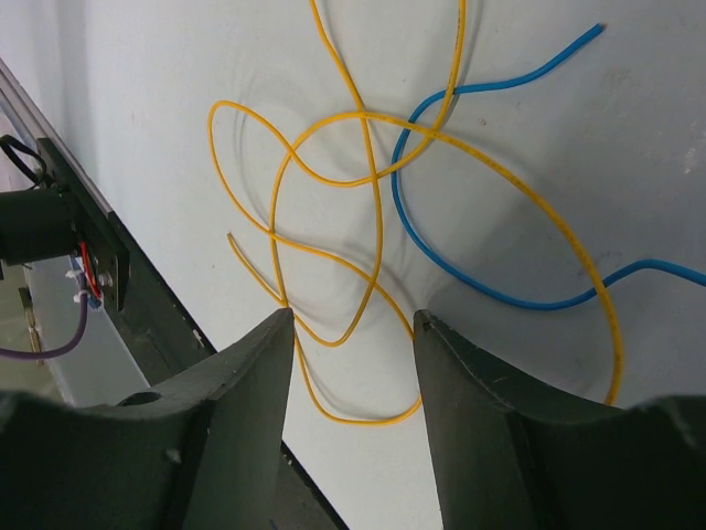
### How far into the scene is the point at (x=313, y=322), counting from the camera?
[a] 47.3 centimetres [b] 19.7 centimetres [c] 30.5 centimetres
b

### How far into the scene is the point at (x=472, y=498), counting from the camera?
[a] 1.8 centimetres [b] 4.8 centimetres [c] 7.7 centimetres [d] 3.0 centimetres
c

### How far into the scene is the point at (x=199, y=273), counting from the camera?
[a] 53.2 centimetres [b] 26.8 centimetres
b

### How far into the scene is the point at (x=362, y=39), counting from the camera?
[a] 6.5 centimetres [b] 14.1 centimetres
b

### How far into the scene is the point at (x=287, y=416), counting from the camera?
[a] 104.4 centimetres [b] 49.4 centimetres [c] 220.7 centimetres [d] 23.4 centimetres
d

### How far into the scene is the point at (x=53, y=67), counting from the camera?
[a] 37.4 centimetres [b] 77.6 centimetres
a

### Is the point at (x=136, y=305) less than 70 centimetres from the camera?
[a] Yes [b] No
a

